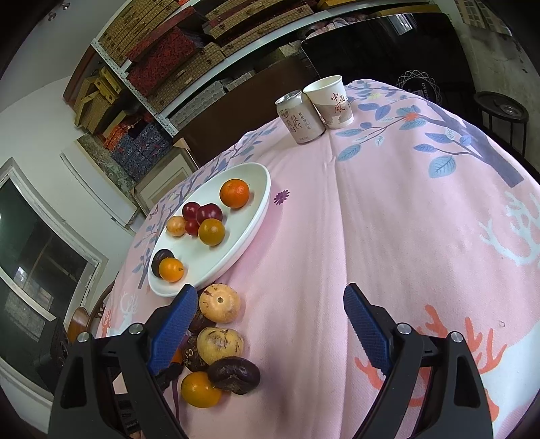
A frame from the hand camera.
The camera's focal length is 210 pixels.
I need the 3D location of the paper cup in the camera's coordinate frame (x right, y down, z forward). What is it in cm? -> 8.7, -21.4, 26.7
